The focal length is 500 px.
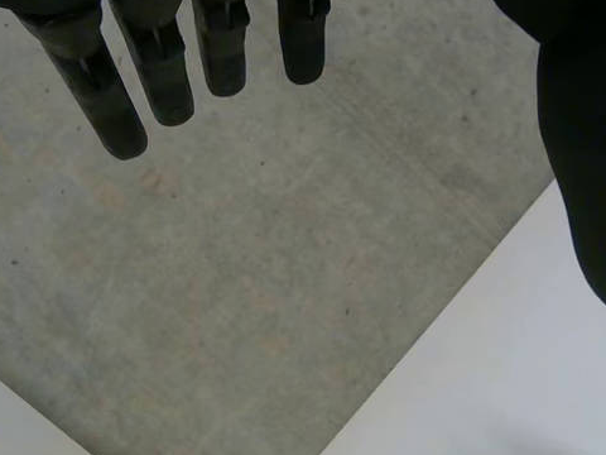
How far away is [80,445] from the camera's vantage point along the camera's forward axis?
0.633 metres

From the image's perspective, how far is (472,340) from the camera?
528 millimetres

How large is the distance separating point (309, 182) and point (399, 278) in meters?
0.179

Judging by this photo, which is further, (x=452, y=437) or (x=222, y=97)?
(x=222, y=97)

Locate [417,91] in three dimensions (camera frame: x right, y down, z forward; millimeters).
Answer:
(157, -186, 688)

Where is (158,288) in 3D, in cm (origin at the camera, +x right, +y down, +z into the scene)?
(-18.9, 8.1, 65.1)

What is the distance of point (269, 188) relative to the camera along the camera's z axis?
0.667 metres

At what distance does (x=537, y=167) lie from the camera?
0.697 metres

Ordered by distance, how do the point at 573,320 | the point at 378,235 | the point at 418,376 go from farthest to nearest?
the point at 378,235
the point at 418,376
the point at 573,320

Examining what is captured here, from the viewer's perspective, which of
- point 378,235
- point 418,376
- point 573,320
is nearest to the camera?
point 573,320

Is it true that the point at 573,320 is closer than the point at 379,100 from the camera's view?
Yes

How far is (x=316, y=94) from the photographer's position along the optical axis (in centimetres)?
67.7

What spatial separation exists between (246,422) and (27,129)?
1.557 ft

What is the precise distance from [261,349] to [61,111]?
402 millimetres

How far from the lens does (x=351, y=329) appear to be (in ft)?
2.187

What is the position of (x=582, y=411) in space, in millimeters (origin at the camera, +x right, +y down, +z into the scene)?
(189, 124, 319)

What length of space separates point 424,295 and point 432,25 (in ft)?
1.217

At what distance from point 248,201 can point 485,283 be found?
1.068 feet

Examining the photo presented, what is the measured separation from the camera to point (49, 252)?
64.3 cm

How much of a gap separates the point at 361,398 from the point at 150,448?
288 millimetres

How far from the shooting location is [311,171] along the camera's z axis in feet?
2.207

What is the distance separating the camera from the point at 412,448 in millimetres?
465

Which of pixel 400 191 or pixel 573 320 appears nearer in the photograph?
pixel 573 320
